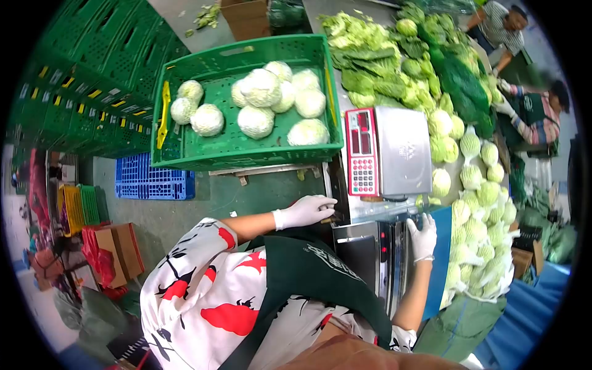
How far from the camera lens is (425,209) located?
65.8cm

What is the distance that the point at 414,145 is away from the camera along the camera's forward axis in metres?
0.547

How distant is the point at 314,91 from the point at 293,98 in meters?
0.075

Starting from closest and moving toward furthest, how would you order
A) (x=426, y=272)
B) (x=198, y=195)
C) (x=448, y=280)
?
1. (x=426, y=272)
2. (x=448, y=280)
3. (x=198, y=195)

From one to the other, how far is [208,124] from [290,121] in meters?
0.300

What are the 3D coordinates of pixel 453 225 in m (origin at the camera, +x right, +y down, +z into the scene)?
(0.697, 0.180, 0.585)

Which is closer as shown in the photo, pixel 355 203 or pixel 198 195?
pixel 355 203

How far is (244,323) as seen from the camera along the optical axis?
0.152 metres

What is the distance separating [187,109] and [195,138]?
6.30 inches

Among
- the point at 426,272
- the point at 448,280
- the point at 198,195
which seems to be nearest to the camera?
the point at 426,272

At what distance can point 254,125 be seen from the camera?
57.8 cm

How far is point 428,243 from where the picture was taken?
0.389 metres

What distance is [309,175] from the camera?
4.710 feet

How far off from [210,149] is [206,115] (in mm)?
163

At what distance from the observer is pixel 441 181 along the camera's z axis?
1.872 ft

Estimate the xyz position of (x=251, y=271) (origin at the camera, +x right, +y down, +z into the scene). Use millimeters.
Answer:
(-55, 117, 229)

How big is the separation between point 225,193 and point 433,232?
4.462ft

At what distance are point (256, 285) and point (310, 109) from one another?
55.0cm

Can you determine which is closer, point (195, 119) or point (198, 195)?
point (195, 119)

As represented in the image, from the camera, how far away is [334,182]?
1.323 metres

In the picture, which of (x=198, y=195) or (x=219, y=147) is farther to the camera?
(x=198, y=195)

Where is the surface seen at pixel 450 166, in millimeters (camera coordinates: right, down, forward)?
(719, -78, 642)

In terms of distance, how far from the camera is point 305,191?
146.3 cm
